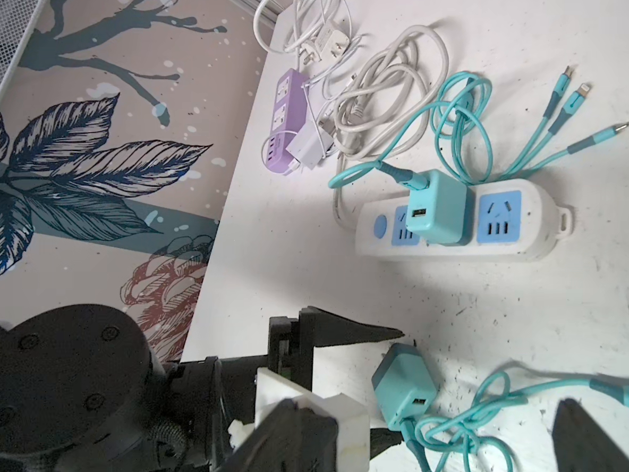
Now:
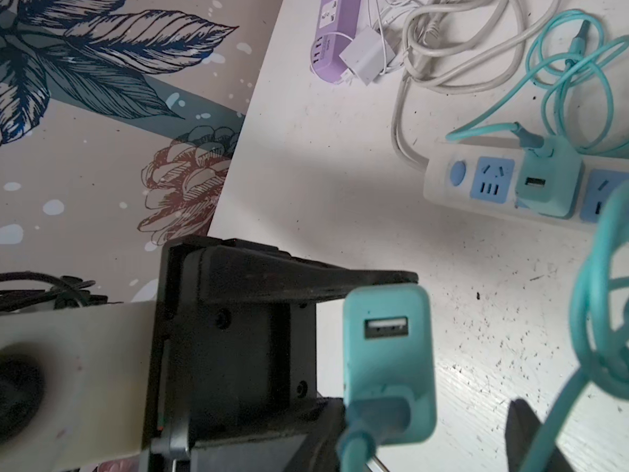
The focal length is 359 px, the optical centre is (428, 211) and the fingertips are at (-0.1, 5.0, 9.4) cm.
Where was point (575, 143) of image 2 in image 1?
[472, 178]
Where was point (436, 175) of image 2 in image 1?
[364, 233]
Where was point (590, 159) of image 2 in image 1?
[478, 187]
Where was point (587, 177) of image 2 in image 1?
[478, 203]
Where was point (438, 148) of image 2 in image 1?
[363, 208]
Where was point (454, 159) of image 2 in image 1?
[376, 215]
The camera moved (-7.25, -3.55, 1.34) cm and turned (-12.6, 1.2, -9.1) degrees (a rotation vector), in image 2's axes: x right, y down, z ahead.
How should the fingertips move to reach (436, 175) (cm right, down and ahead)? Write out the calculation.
In image 1: (364, 233)
Lens distortion: small
Without the rotation = (364, 233) rotated by (12.6, -1.2, 9.1) degrees = (359, 143)
Shift in x = 359 - 436 = -77 px
Pixels from centre = 359 - 428 = -69 px
Depth = (focal length · move right - pixels from centre · move ahead) / shift = (359 · (-7.25) - (-69) · 1.34) / (-77) = (-2602.75 - (-92.46)) / (-77) = -2510.29 / (-77) = 32.6 cm
Right of the camera ≈ 0.8 cm
Down from the camera ≈ -3.0 cm
Offset = (right, down, depth) - fingertips = (0.8, -3.0, 32.6) - (-0.1, 5.0, 9.4) = (0.9, -8.0, 23.2) cm
Would closing now pinch that exact spot? no
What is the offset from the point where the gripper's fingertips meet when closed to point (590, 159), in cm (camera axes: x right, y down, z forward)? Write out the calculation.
In image 1: (478, 187)
Lens distortion: small
Without the rotation = (478, 187) rotated by (12.6, -1.2, 9.1) degrees = (482, 114)
Shift in x = 482 - 590 = -108 px
Pixels from centre = 482 - 428 = 54 px
Depth = (focal length · move right - pixels from centre · move ahead) / shift = (359 · (-7.25) - 54 · 1.34) / (-108) = (-2602.75 - 72.36) / (-108) = -2675.11 / (-108) = 24.8 cm
Right of the camera ≈ 11.2 cm
Down from the camera ≈ -3.4 cm
Offset = (right, down, depth) - fingertips = (11.2, -3.4, 24.8) - (-0.1, 5.0, 9.4) = (11.3, -8.4, 15.4) cm
Would closing now pinch that exact spot? no
